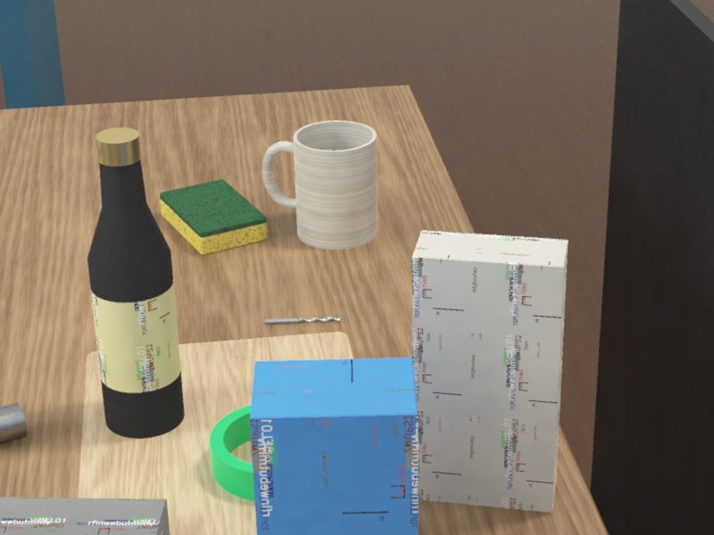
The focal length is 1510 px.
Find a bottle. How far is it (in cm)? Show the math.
Pixel: (133, 299)
Edges: (117, 127), (145, 437)
Apparent size = √((145 - 117)² + (437 - 127)²) = 311 px
Actual size ≈ 23.6 cm
Distance from the camera = focal length · actual size / apparent size = 1510 · 23.6 / 311 = 114.6 cm
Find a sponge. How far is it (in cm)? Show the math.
Pixel: (213, 217)
Edges: (173, 225), (254, 207)
Apparent size = √((254 - 173)² + (225 - 207)²) = 83 px
Actual size ≈ 8.0 cm
Distance from the camera = focal length · actual size / apparent size = 1510 · 8.0 / 83 = 145.5 cm
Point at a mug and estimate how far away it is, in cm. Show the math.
Pixel: (330, 183)
Edges: (319, 122), (321, 248)
Apparent size = √((321 - 319)² + (248 - 122)²) = 126 px
Actual size ≈ 12.1 cm
Distance from the camera = focal length · actual size / apparent size = 1510 · 12.1 / 126 = 145.0 cm
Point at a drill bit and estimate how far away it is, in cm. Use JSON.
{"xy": [300, 320], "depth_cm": 128.2}
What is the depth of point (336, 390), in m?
0.87
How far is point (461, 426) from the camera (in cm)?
101.9
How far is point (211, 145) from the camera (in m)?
1.64
